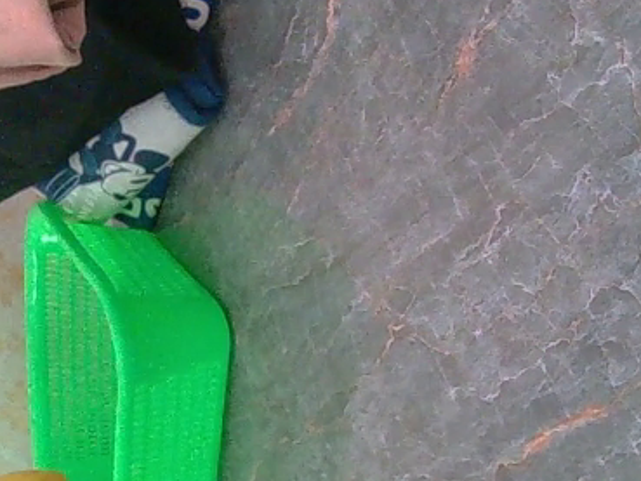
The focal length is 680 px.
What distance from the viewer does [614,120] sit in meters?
0.248

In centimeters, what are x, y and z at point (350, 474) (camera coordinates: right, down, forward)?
(1.9, 14.8, 42.7)

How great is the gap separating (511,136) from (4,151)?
0.409 m

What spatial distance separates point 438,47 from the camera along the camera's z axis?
0.323 meters

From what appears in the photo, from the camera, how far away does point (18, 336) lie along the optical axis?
786 mm

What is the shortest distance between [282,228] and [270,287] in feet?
0.156

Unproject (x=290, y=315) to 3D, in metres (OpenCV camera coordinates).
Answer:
(-0.019, 0.051, 0.466)

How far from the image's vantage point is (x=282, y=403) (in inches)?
19.31

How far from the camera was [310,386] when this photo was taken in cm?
45.6

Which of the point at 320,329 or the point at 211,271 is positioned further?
the point at 211,271

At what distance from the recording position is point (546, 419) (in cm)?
29.0

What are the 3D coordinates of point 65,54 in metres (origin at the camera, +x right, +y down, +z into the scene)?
(-0.126, -0.092, 0.356)

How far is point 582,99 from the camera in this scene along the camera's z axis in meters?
0.259

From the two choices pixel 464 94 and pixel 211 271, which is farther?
pixel 211 271

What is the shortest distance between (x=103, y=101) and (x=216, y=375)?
0.216 meters

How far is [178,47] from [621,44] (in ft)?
1.027

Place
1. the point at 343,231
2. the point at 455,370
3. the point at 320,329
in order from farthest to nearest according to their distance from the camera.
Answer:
1. the point at 320,329
2. the point at 343,231
3. the point at 455,370

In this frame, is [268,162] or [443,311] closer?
[443,311]

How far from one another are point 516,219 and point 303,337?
20.4 cm

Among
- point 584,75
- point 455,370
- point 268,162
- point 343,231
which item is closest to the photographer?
point 584,75

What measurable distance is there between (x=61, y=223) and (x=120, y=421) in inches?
6.99

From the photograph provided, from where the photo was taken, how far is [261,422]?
1.705 ft

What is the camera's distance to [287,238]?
0.460 metres
